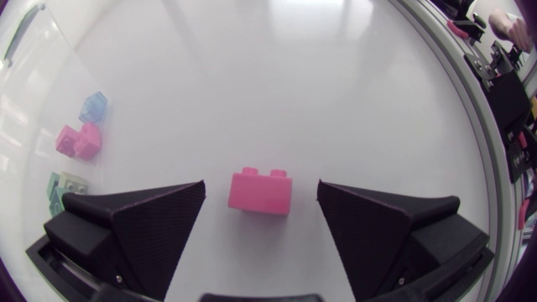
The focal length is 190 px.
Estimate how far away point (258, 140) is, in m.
0.139
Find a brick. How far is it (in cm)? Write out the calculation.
Position in the image: (261, 195)
Endpoints: (230, 187), (290, 193)
Apparent span = sqrt((290 - 230)^2 + (193 - 187)^2) = 60 px
True span ≈ 3.1 cm
Distance = focal length * true span / apparent span = 190 * 3.1 / 60 = 9.8 cm
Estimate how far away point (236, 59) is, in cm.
17.8
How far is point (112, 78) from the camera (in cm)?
20.6
